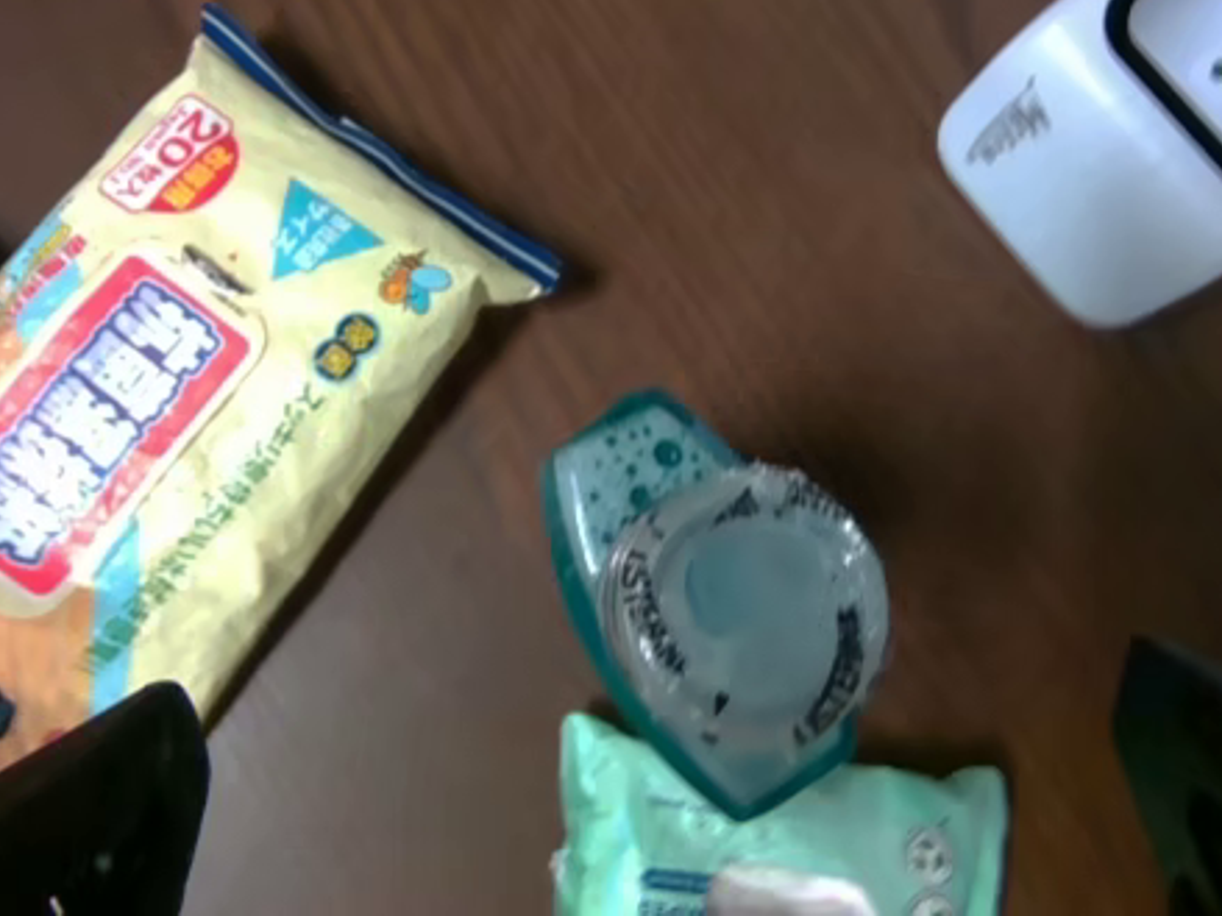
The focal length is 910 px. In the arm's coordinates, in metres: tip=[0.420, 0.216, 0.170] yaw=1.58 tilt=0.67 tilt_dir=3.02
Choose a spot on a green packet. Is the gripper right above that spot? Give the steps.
Green packet: pixel (892, 831)
Spot straight below the gripper: (622, 733)
Error right in the image ≈ 0.084 m
Error up in the image ≈ -0.039 m
Image right, in the arm's axes = (cos(yaw), sin(yaw)) = (cos(1.58), sin(1.58)) = (-0.009, 1.000)
Image up, in the arm's axes = (-sin(yaw), cos(yaw)) = (-1.000, -0.009)
Move = error right × image right + error up × image up = 0.084 × (-0.009, 1.000) + (-0.039) × (-1.000, -0.009) = (0.038, 0.084) m
Target = tip + move = (0.420, 0.216) + (0.038, 0.084) = (0.458, 0.300) m
Distance to move = √(0.038² + 0.084²) = 0.092 m
Lined up (within 0.02 m)? 0.092 ≥ 0.02, so no
